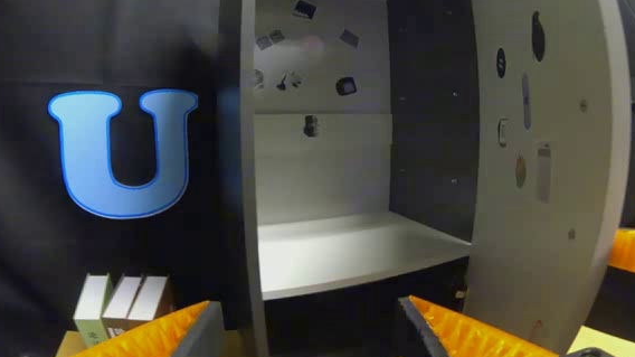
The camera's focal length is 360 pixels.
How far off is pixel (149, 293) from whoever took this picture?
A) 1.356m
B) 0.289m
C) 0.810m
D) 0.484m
D) 0.484m
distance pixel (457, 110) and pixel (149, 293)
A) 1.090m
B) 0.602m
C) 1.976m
B) 0.602m
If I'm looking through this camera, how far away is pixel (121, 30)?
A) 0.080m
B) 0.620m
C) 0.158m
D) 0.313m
B) 0.620m
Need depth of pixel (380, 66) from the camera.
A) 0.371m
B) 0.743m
B) 0.743m
